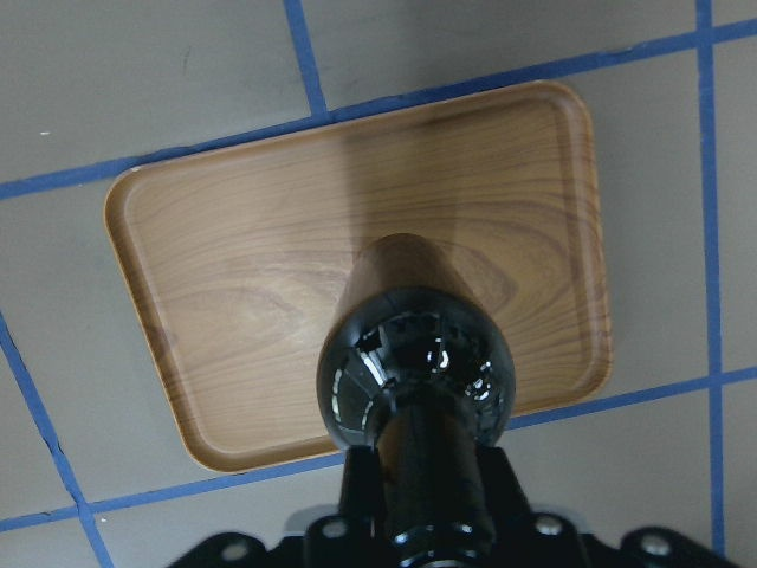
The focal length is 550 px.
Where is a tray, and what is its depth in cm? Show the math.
Position in the image: (237, 297)
Edge pixels: (143, 329), (601, 233)
Apparent size = sqrt((601 - 143)**2 + (329 - 233)**2) = 468 px
Physical size ~ 31.6 cm
Depth = focal length * physical size / apparent size = 550 * 31.6 / 468 = 37.1 cm
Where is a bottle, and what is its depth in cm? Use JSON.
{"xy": [414, 367], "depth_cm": 17.7}
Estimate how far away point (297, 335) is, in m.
0.380
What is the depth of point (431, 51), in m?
0.332
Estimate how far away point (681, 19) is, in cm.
33.4
